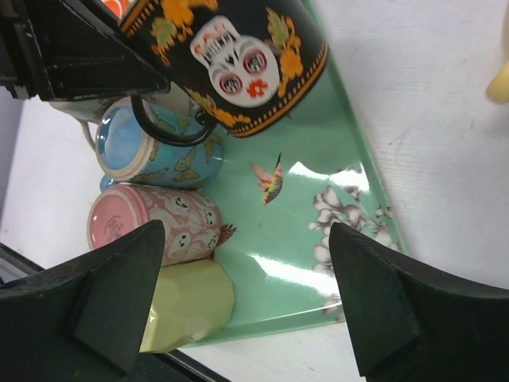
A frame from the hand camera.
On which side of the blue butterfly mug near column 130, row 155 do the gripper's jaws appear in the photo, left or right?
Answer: right
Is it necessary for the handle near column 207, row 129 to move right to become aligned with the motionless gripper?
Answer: yes
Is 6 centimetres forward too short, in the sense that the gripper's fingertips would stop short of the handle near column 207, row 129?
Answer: yes
